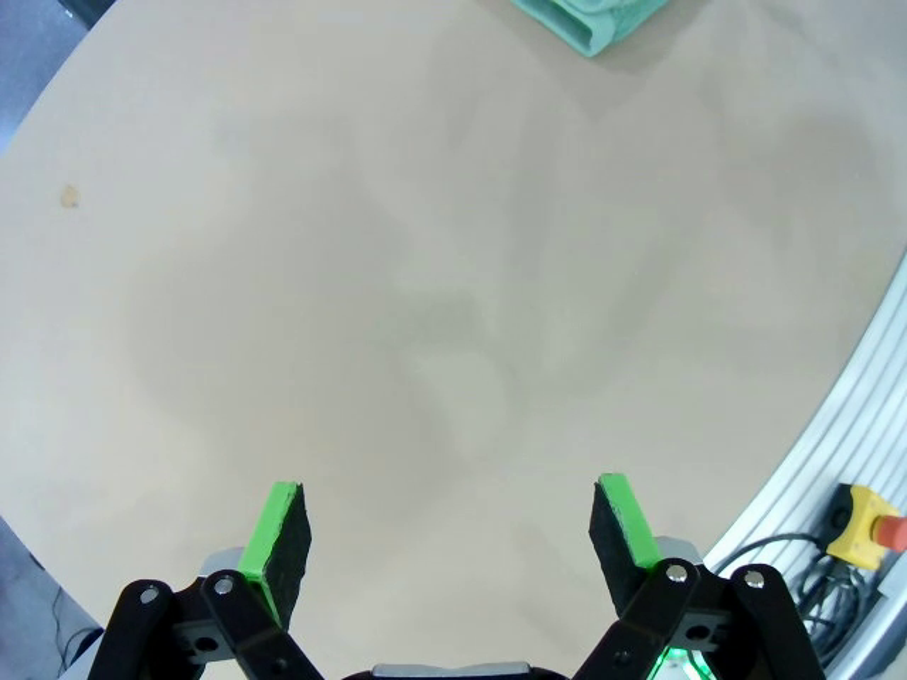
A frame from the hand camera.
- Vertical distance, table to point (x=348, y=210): 0 centimetres
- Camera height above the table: 29 centimetres
